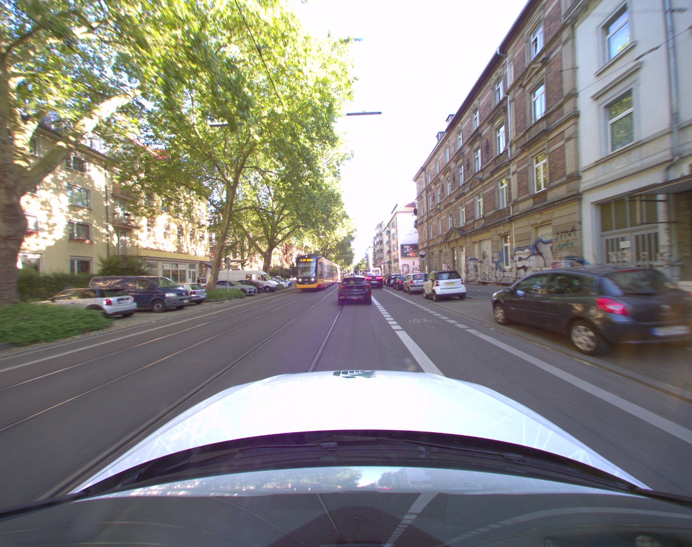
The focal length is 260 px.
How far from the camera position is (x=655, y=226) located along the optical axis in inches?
352

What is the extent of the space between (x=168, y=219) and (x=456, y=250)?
1296 inches

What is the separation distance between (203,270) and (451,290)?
37.2 meters

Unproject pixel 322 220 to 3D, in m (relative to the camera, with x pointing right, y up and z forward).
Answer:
(-3.73, 6.76, 34.40)

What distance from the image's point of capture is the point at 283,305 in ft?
44.8

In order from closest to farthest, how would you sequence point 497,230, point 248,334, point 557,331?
point 557,331 < point 248,334 < point 497,230

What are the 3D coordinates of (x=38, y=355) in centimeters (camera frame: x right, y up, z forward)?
(-741, -194, 613)

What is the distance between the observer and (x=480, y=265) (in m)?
21.2

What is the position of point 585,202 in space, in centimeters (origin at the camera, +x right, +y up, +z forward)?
(1015, 298, 1120)

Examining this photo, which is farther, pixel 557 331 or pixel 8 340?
pixel 8 340

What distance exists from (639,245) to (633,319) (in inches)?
324

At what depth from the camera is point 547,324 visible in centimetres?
542

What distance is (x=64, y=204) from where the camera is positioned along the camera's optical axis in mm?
19748

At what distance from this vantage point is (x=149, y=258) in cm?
2741

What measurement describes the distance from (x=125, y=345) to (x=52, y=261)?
67.6ft

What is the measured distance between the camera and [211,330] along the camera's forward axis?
24.9 ft

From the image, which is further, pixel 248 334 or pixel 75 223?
pixel 75 223

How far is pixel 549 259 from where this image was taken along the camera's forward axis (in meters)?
13.7

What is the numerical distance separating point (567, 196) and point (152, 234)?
35934mm

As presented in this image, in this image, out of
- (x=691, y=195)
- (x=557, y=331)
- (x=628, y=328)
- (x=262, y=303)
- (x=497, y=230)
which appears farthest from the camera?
(x=497, y=230)

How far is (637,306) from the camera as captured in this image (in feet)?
13.4

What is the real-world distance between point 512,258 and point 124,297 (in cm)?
2131

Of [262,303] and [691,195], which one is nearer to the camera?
[691,195]
